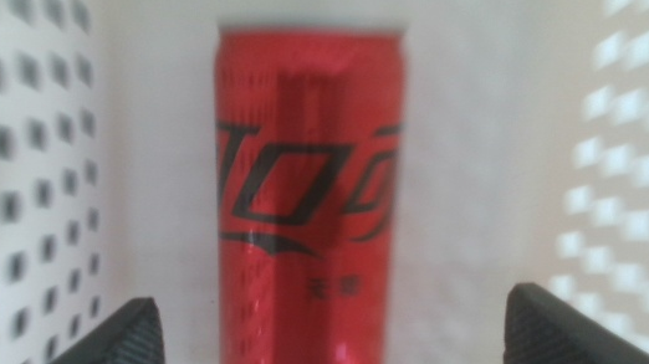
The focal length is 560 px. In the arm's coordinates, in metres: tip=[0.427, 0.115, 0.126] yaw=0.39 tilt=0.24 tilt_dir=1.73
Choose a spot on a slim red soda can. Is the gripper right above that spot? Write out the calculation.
Slim red soda can: pixel (308, 204)
Where the gripper would land: (324, 275)
Offset right in the image ≈ -0.004 m
Offset up in the image ≈ 0.021 m
Image right, in the arm's axes = (cos(yaw), sin(yaw)) = (cos(0.39), sin(0.39)) = (0.925, 0.380)
Image up, in the arm's axes = (-sin(yaw), cos(yaw)) = (-0.380, 0.925)
Move = offset right × image right + offset up × image up = -0.004 × (0.925, 0.380) + 0.021 × (-0.380, 0.925) = (-0.012, 0.018) m
Target = tip + move = (0.427, 0.115) + (-0.012, 0.018) = (0.415, 0.133) m
Length of the move = √((-0.012)² + 0.018²) = 0.022 m
Lined up (within 0.02 m)? 0.022 ≥ 0.02, so no
